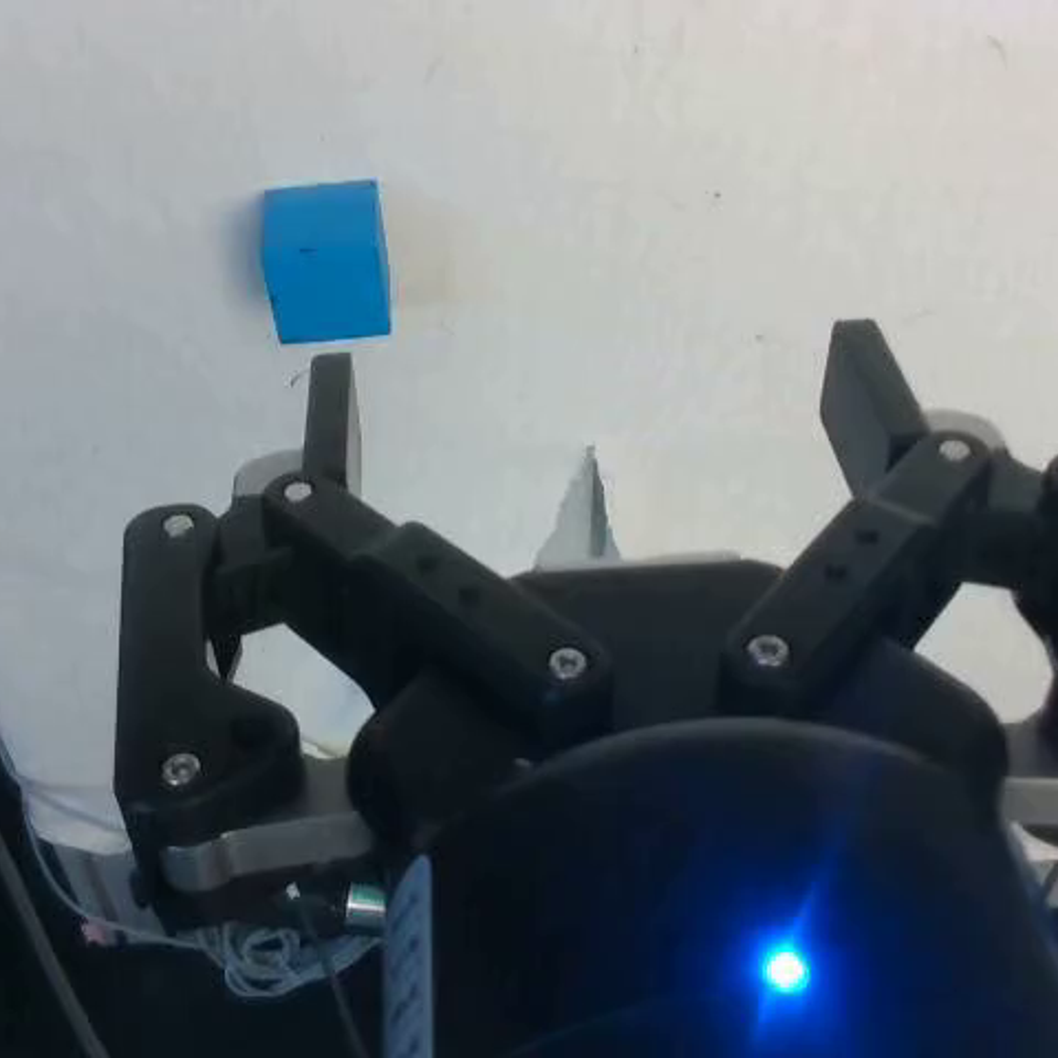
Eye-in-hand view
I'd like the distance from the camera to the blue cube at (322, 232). Approximately 56.3 centimetres.
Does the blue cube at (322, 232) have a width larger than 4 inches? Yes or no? No.
